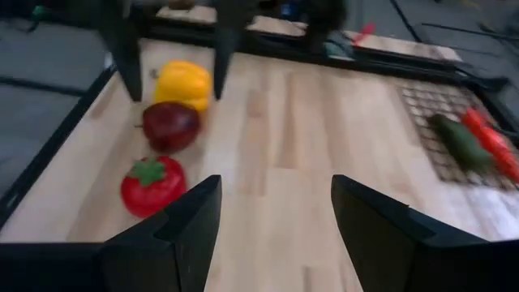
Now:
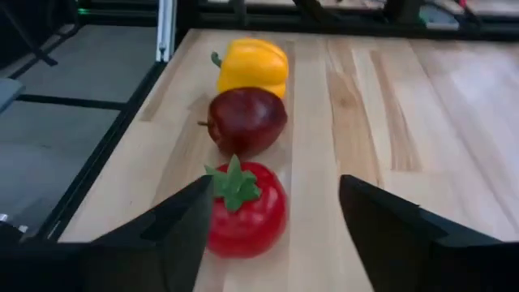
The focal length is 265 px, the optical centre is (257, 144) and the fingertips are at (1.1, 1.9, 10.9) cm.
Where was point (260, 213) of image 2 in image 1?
[164, 189]
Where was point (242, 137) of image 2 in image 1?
[165, 139]
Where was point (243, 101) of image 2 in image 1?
[168, 114]
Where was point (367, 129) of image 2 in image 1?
[266, 135]
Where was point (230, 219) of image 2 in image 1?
[142, 192]
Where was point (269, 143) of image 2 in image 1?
[186, 144]
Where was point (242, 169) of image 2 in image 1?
[157, 161]
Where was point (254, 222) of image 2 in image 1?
[159, 195]
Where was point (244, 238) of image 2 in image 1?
[151, 204]
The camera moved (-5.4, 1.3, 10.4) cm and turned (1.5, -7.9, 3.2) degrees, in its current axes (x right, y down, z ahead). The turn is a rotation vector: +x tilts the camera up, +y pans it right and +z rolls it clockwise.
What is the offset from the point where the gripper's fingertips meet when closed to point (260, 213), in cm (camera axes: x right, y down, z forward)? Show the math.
In image 1: (164, 189)
Lens distortion: small
With the camera's turn undone = (164, 189) rotated by (-1.5, 7.9, -3.2) degrees = (206, 198)
Disparity in x = 206 - 260 = -54 px
Pixels from centre = 206 - 257 = -51 px
Depth = (focal length * move right - pixels from centre * move ahead) / disparity = (265 * (-5.4) - (-51) * 10.4) / (-54) = (-1431 - (-530.4)) / (-54) = -900.6 / (-54) = 16.7 cm
Right of the camera = (x - centre x) * depth / focal length = (260 - 257) * 16.7 / 265 = 0.2 cm
Down from the camera = (y - centre y) * depth / focal length = (213 - 144) * 16.7 / 265 = 4.3 cm
Offset = (right, down, depth) - fingertips = (0.2, 4.3, 16.7) - (1.1, 1.9, 10.9) = (-0.9, 2.4, 5.8) cm
If I closed now, would that point be between the fingertips? no
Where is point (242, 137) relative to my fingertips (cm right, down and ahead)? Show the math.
In image 1: (165, 139)
Lens distortion: small
With the camera's turn undone = (165, 139) rotated by (-1.5, 7.9, -3.2) degrees = (204, 150)
Disparity in x = 204 - 242 = -38 px
Pixels from centre = 204 - 257 = -53 px
Depth = (focal length * move right - pixels from centre * move ahead) / disparity = (265 * (-5.4) - (-53) * 10.4) / (-38) = (-1431 - (-551.2)) / (-38) = -879.8 / (-38) = 23.2 cm
Right of the camera = (x - centre x) * depth / focal length = (242 - 257) * 23.2 / 265 = -1.3 cm
Down from the camera = (y - centre y) * depth / focal length = (137 - 144) * 23.2 / 265 = -0.6 cm
Offset = (right, down, depth) - fingertips = (-1.3, -0.6, 23.2) - (1.1, 1.9, 10.9) = (-2.4, -2.5, 12.3) cm
If I closed now, would that point be between the fingertips? no
